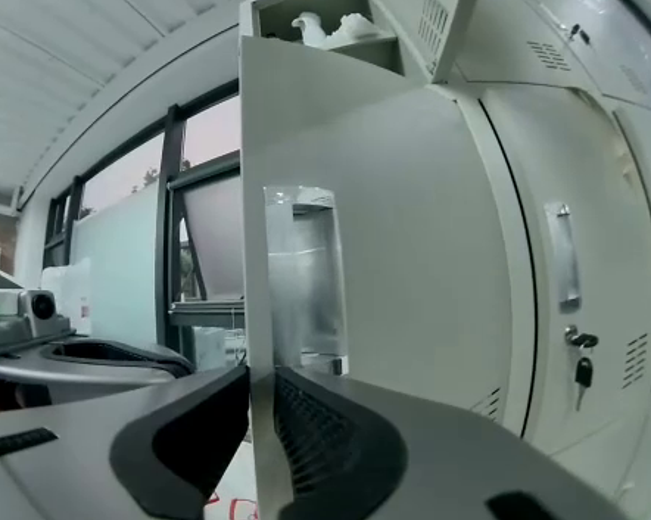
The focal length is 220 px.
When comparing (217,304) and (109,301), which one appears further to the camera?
(109,301)

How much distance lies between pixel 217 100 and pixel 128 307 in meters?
1.635

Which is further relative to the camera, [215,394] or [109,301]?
[109,301]

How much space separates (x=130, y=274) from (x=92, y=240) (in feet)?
2.743

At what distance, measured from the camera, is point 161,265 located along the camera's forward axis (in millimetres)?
1046

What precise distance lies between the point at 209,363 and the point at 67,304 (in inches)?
32.54

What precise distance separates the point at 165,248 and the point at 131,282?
0.474 metres

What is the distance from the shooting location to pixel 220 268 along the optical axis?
45.67 inches

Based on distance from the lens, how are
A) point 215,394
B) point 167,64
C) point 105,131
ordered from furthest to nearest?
point 105,131
point 167,64
point 215,394

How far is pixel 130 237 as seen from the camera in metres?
1.226

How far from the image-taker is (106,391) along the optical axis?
0.054 metres

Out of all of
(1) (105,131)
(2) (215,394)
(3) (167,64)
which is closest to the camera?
(2) (215,394)

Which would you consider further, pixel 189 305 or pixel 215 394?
pixel 189 305

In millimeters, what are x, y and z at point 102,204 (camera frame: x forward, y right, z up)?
(1376, -2031, 547)

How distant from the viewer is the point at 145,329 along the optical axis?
109.8cm

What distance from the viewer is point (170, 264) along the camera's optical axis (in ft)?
3.551

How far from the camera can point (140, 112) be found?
1.146 meters

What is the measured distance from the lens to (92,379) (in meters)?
0.051

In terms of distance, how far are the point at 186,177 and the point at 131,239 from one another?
686 mm

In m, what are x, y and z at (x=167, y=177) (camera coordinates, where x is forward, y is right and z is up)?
(1.124, -0.975, 0.541)

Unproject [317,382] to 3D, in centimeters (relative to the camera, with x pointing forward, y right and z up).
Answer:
(8.8, -0.2, -5.1)

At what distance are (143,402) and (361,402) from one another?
74 millimetres

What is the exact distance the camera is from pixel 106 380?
5.5 cm
